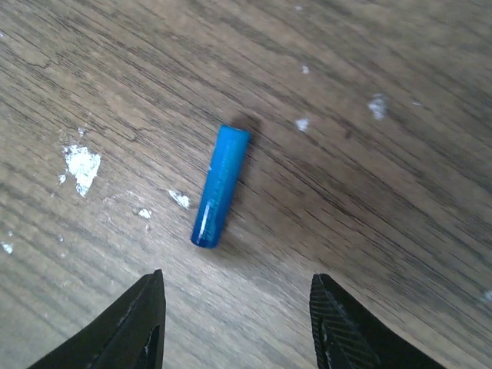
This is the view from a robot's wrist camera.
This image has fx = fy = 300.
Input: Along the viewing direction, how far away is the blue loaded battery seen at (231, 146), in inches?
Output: 3.8 inches.
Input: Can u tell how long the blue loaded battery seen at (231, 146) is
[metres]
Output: 0.042 metres.
